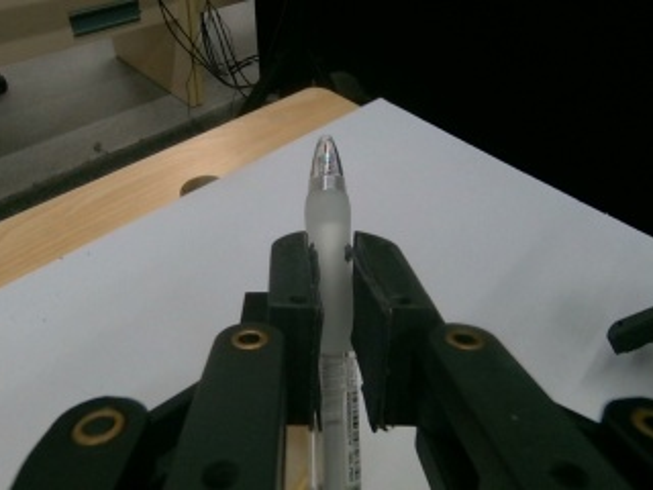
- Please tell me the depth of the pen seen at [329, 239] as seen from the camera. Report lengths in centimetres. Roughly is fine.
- 9 centimetres
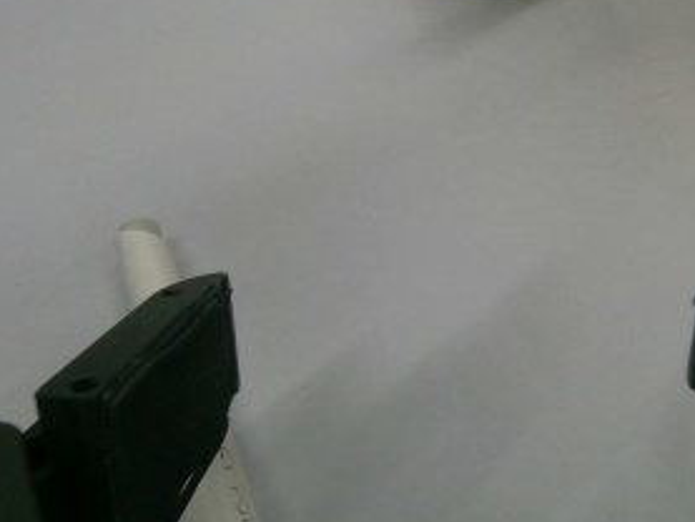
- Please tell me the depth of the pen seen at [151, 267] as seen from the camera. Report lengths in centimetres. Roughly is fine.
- 14 centimetres
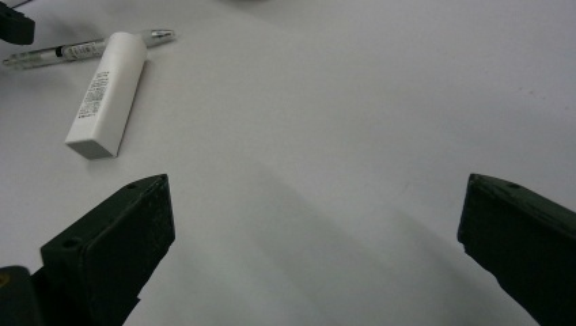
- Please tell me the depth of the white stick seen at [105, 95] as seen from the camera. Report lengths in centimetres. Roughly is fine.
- 17 centimetres
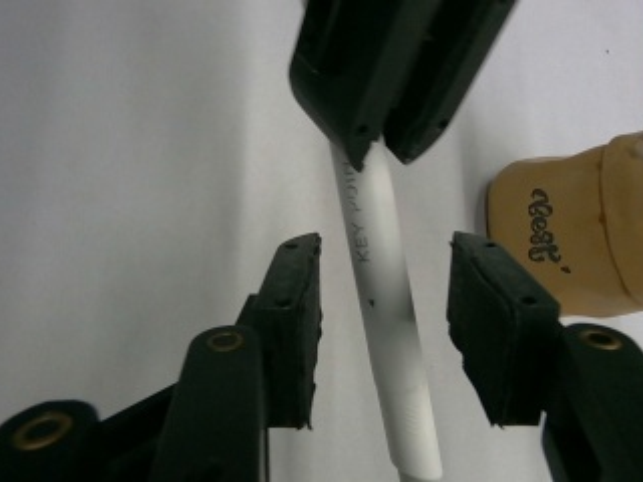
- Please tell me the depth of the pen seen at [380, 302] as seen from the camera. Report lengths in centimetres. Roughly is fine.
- 10 centimetres
